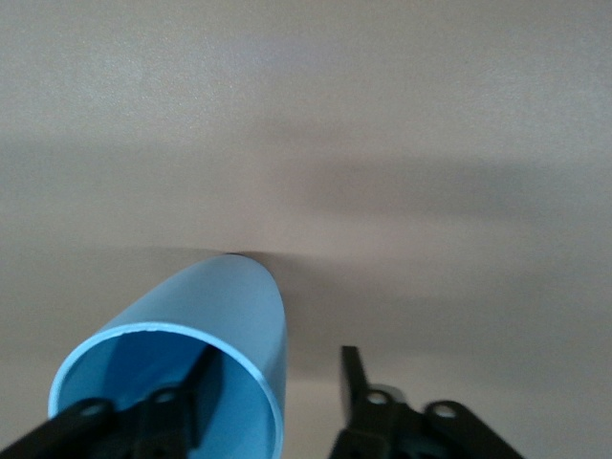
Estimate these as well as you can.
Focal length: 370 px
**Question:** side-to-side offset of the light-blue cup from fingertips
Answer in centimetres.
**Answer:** 2.1 cm to the left, roughly.

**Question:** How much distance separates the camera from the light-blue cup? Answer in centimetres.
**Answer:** Somewhere near 13.4 cm.

